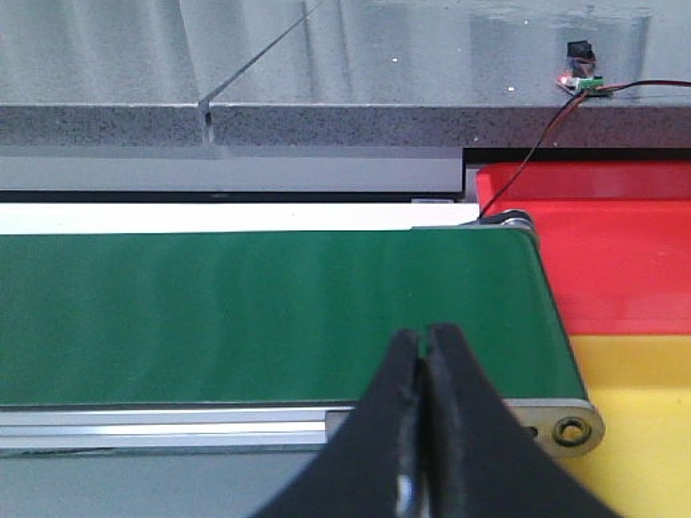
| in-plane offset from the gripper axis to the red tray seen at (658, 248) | Right by 18.1 cm, down by 14.8 cm. |
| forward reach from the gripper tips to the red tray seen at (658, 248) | 37.6 cm. |
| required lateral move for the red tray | Right. |
